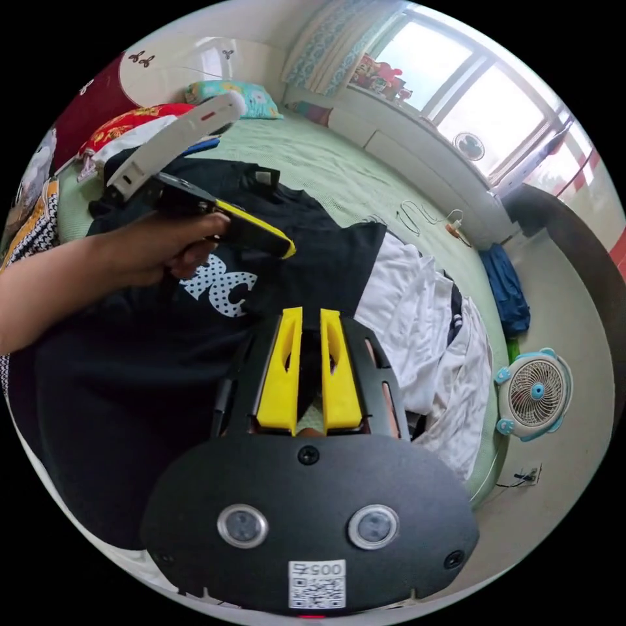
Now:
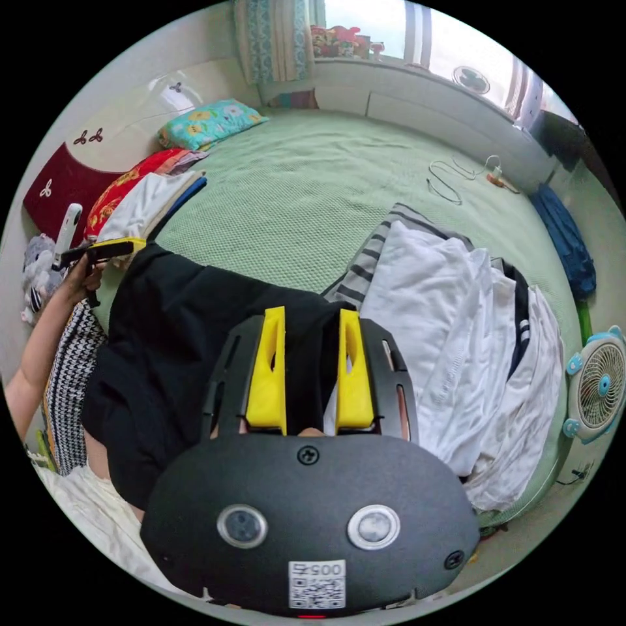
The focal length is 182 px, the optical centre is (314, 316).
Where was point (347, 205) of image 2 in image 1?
[334, 205]
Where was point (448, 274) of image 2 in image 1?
[404, 262]
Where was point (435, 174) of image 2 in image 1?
[404, 210]
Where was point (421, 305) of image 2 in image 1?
[383, 275]
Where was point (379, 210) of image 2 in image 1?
[357, 216]
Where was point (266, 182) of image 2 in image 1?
[273, 165]
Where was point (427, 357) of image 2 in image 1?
[385, 307]
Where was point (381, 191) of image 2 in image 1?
[361, 205]
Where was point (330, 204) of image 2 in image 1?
[322, 199]
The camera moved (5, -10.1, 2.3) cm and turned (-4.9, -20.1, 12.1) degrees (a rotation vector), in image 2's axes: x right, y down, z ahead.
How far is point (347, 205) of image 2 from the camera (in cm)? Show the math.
In image 1: (334, 205)
Lens distortion: too large to triangulate
Estimated depth ≈ 31.3 cm
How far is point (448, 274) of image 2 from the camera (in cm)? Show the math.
In image 1: (404, 262)
Lens distortion: too large to triangulate
Estimated depth ≈ 18.3 cm
